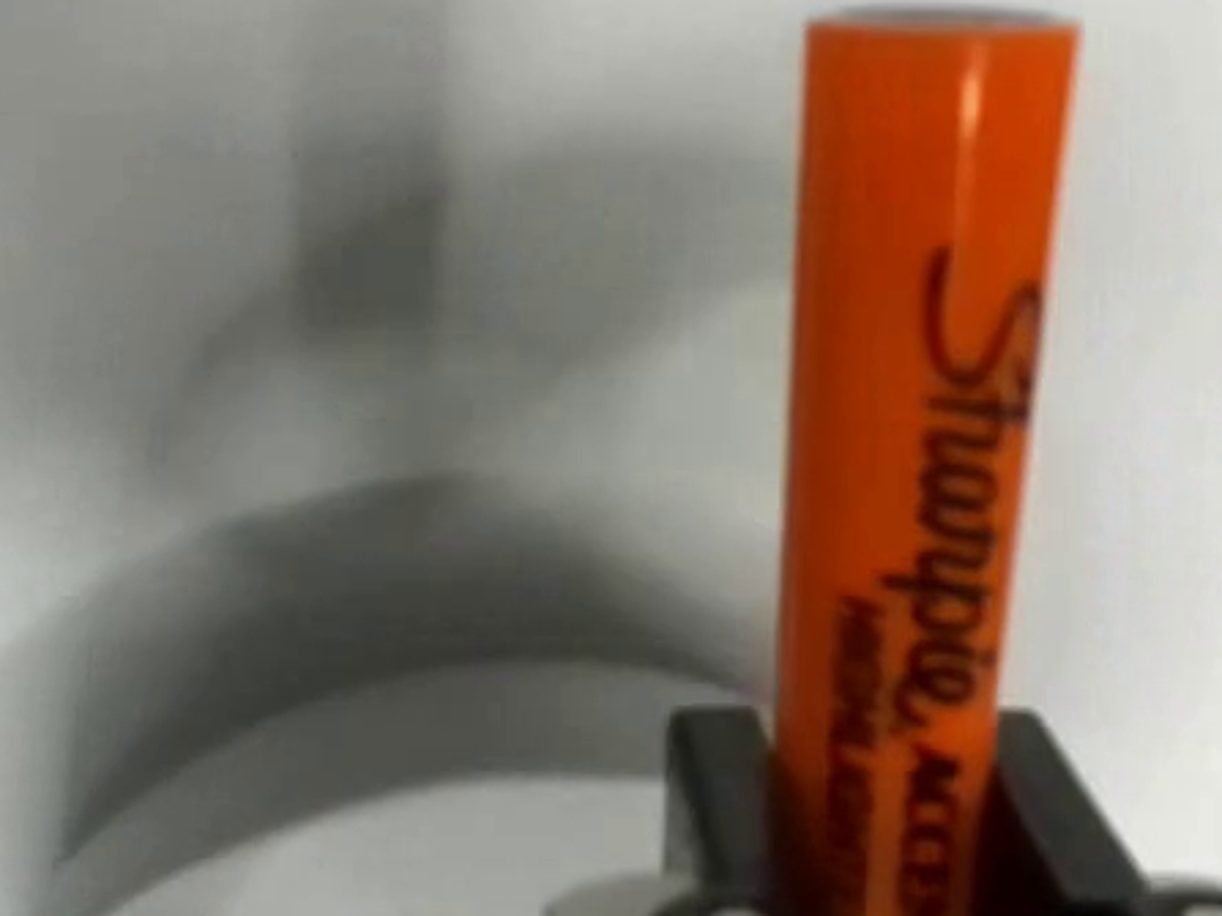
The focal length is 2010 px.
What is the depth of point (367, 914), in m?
0.234
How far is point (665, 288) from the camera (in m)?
0.270
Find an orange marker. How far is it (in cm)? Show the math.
Position in the image: (936, 321)
Endpoints: (782, 544), (1010, 570)
Span in the image = √((1010 - 782)² + (570 - 544)²) = 229 px
Actual span ≈ 1.6 cm
Depth = focal length × actual span / span in the image = 2010 × 1.6 / 229 = 14.0 cm
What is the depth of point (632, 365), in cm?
27.6
